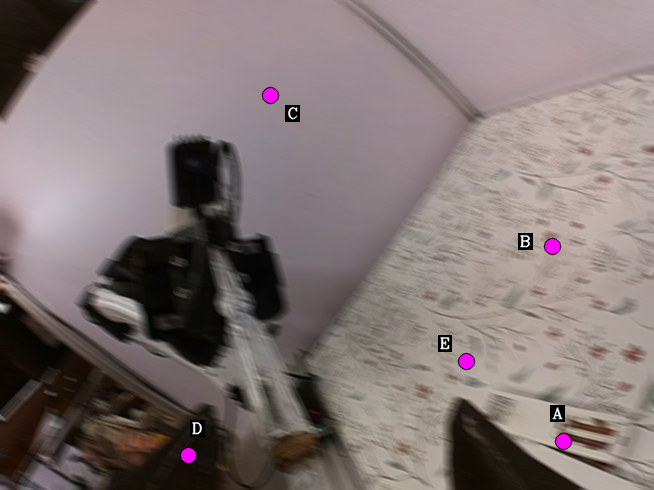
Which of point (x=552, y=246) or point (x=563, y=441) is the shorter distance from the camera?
point (x=563, y=441)
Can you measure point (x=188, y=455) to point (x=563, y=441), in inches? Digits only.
10.9
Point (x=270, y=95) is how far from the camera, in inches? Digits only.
27.6
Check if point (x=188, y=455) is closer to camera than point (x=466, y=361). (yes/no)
yes
